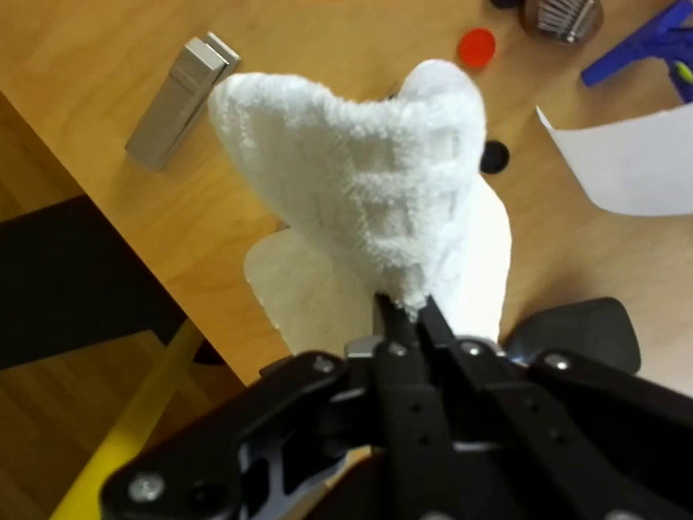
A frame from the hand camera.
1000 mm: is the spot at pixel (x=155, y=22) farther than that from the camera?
no
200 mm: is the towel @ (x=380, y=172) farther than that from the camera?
no
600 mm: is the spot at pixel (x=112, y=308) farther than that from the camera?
yes
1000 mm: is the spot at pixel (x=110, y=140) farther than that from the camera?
no
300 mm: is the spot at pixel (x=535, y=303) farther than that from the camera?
yes
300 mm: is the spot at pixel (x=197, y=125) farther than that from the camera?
yes
